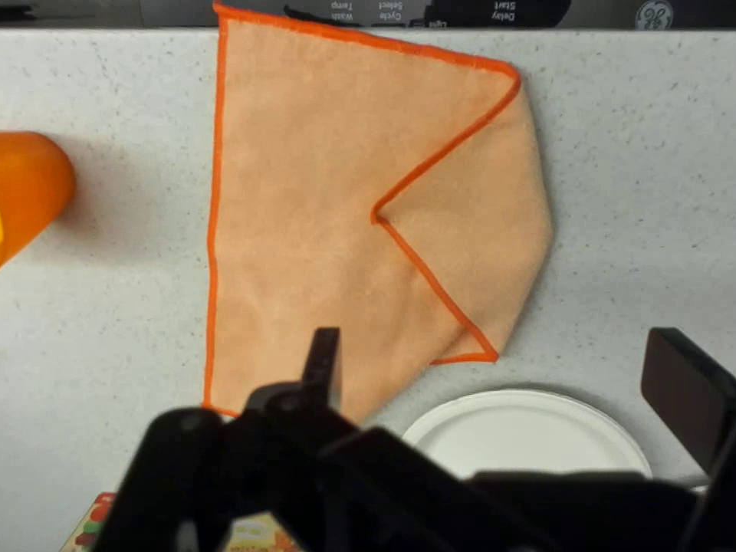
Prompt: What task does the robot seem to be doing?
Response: Folding or unfolding a cloth

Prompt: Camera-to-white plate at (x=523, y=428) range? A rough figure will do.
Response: 38 cm

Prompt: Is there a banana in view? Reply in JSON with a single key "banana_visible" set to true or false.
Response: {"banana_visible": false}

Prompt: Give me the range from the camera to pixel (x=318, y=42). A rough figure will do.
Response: 30 cm

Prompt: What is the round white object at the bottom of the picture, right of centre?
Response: A plate

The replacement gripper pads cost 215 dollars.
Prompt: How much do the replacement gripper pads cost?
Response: The replacement gripper pads cost 215 dollars.

